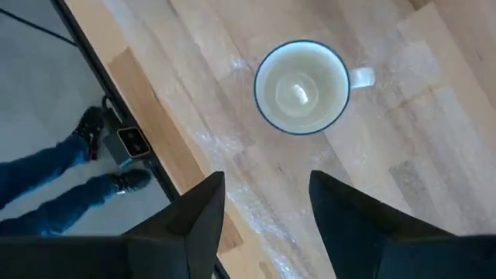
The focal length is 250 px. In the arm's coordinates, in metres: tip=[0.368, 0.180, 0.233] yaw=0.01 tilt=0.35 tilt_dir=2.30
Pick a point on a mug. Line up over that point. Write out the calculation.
Mug: pixel (305, 81)
Going straight down, the gripper lands at: (296, 138)
Offset right in the picture ~ 0.010 m
Offset up in the picture ~ 0.073 m
Picture right, in the arm's axes = (cos(yaw), sin(yaw)) = (cos(0.01), sin(0.01)) = (1.000, 0.010)
Picture up, in the arm's axes = (-sin(yaw), cos(yaw)) = (-0.010, 1.000)
Move = offset right * picture right + offset up * picture up = 0.010 * (1.000, 0.010) + 0.073 * (-0.010, 1.000) = (0.009, 0.073) m
Target = tip + move = (0.368, 0.180) + (0.009, 0.073) = (0.377, 0.253) m
Distance to move = sqrt(0.009**2 + 0.073**2) = 0.074 m
Lined up before moving (within 0.02 m)? 0.074 >= 0.02, so no
